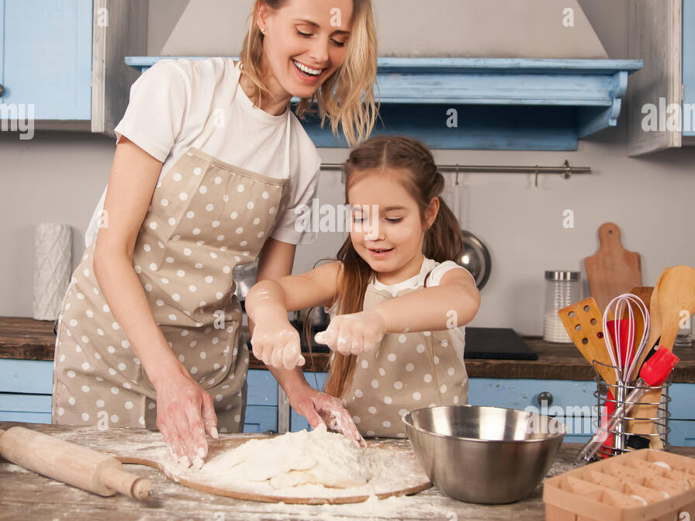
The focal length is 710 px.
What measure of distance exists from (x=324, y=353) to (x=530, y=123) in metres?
1.17

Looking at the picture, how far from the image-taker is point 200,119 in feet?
4.33

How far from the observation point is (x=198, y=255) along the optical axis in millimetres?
1368

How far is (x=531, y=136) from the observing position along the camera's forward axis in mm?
2566

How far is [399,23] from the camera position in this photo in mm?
2246

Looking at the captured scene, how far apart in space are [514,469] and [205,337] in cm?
81

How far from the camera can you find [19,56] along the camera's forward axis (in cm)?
231

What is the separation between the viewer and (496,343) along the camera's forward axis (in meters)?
2.19

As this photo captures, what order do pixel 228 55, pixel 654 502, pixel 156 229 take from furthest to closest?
1. pixel 228 55
2. pixel 156 229
3. pixel 654 502

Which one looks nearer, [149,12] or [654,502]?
[654,502]

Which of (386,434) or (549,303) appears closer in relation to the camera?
(386,434)

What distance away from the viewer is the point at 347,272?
4.64ft

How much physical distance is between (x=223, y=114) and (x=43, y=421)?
1.25m

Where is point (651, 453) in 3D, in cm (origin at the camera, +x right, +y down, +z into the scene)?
(37, 23, 86)

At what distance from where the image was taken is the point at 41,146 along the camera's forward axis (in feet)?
8.71

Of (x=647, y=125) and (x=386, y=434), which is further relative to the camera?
(x=647, y=125)

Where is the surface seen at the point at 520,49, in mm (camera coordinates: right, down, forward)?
(539, -658, 2223)

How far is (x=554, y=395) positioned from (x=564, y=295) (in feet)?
1.74

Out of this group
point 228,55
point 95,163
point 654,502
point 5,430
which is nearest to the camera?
point 654,502

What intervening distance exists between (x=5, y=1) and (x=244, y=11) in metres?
0.80

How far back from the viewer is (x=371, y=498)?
2.71ft

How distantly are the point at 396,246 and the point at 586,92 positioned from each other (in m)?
1.13

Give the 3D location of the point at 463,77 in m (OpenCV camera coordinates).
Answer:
(0.35, -0.55, 2.14)
